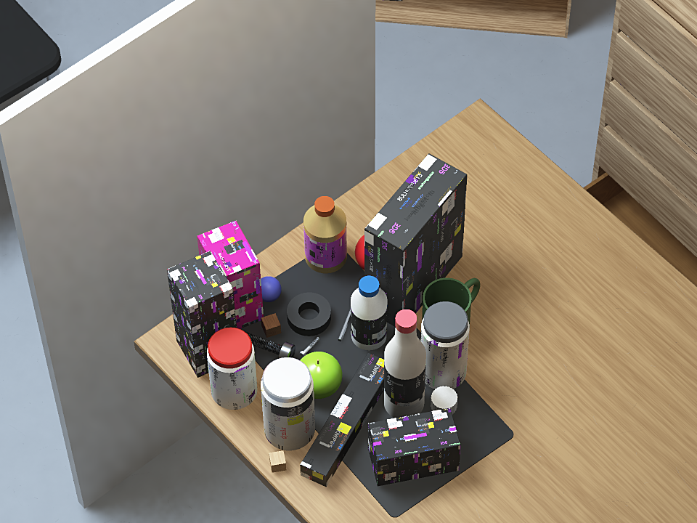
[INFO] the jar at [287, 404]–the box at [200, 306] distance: 0.6ft
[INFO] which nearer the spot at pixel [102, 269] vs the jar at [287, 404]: The jar at [287, 404]
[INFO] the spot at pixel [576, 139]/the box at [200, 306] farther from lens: The spot at pixel [576, 139]
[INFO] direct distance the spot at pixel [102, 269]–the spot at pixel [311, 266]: 1.5ft
